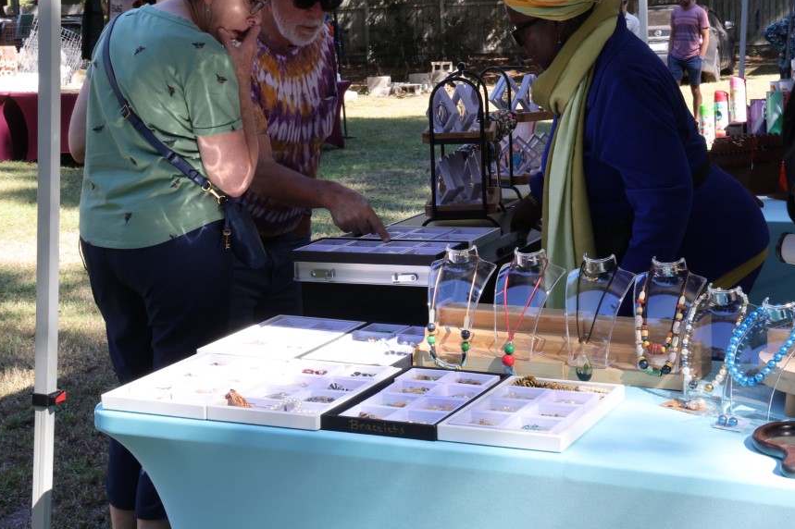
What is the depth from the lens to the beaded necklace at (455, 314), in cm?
206.4
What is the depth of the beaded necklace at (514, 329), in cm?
202.8
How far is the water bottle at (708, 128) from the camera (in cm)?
544.1
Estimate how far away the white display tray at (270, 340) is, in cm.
224.6
